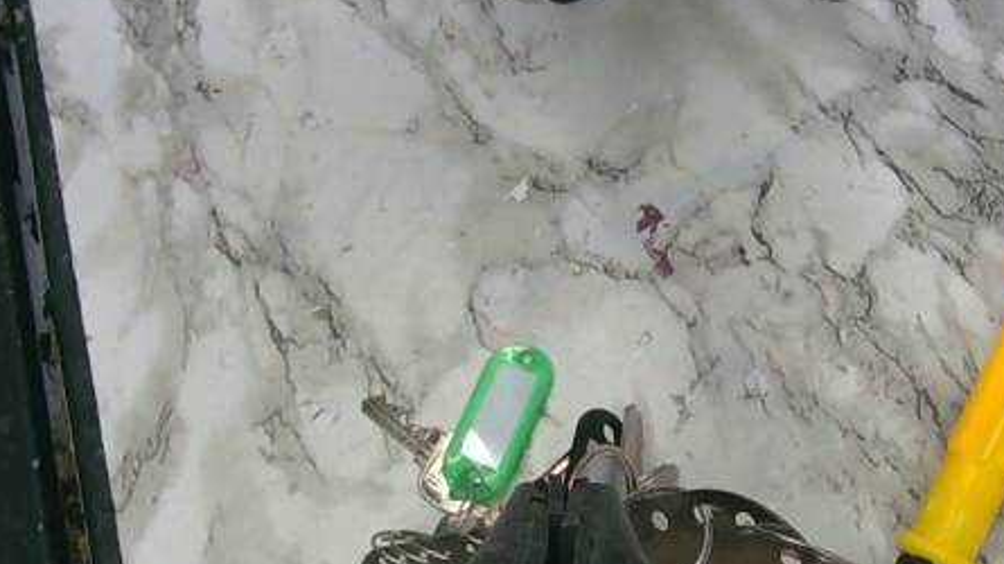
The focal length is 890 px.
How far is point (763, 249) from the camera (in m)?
0.250
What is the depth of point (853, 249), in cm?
24.1
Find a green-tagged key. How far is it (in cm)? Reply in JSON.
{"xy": [492, 434], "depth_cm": 26.0}
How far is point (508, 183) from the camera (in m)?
0.285
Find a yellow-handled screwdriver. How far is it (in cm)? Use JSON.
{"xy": [993, 438], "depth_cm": 20.1}
